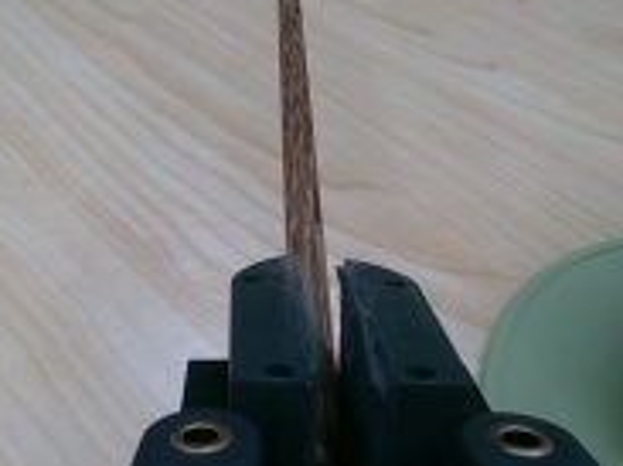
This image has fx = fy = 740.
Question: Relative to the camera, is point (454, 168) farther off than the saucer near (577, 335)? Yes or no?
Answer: yes

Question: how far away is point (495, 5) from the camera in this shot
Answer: 13.9 inches

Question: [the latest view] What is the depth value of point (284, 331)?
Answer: 3.4 inches

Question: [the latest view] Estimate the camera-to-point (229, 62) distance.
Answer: 11.6 inches

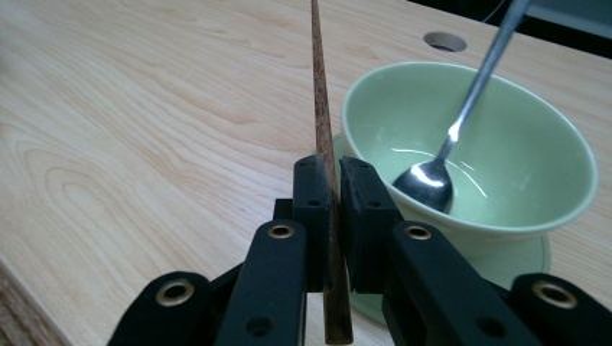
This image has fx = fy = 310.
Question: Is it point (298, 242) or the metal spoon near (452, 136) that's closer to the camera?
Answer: point (298, 242)

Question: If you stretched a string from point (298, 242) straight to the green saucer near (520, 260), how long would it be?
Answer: 6.8 inches

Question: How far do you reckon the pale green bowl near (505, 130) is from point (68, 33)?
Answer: 17.0 inches

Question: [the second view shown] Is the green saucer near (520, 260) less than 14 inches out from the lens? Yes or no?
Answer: yes

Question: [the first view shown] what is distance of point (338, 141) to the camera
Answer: 10.5 inches

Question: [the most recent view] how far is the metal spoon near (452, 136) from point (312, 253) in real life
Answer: 5.8 inches

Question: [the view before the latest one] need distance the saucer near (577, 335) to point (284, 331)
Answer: 5.7 inches

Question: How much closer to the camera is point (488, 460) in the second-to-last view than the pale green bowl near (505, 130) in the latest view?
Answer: 4.8 inches

